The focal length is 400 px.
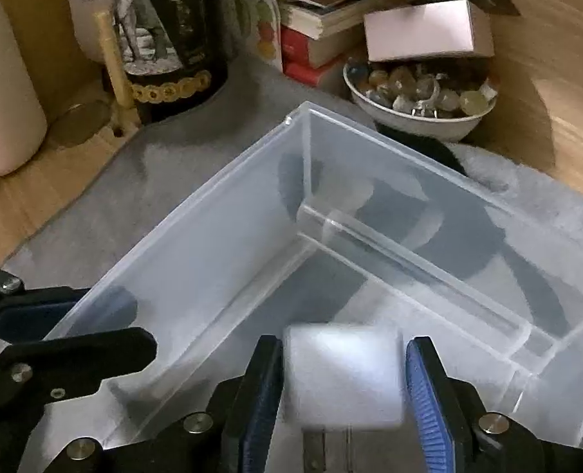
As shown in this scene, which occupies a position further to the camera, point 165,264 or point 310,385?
point 165,264

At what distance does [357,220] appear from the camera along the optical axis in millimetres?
198

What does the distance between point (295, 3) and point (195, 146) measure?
11.6 cm

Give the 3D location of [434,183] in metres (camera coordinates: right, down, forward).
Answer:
(0.056, -0.021, 0.148)

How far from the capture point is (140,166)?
0.253m

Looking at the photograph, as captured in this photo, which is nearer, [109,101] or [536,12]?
[536,12]

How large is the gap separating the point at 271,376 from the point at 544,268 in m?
0.114

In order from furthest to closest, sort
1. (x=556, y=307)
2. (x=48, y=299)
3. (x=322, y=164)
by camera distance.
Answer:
(x=322, y=164), (x=556, y=307), (x=48, y=299)

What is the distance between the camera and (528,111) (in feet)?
0.841

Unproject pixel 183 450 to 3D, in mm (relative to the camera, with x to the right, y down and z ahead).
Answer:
(-23, 42, 69)

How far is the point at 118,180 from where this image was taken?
0.251m

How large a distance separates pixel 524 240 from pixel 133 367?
149 mm

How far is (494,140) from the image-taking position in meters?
0.289

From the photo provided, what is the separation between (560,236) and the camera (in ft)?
0.397

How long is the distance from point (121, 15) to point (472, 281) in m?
0.244

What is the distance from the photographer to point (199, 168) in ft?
0.820

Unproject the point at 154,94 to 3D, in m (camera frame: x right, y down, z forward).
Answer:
(-0.092, -0.093, 0.238)

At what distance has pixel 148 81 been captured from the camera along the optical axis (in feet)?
0.756

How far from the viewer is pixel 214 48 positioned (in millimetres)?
238

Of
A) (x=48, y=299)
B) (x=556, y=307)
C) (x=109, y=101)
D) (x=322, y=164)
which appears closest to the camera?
(x=48, y=299)

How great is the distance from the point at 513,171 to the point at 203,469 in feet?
0.821

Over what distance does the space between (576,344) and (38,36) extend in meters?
0.459

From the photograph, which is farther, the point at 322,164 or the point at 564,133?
the point at 564,133
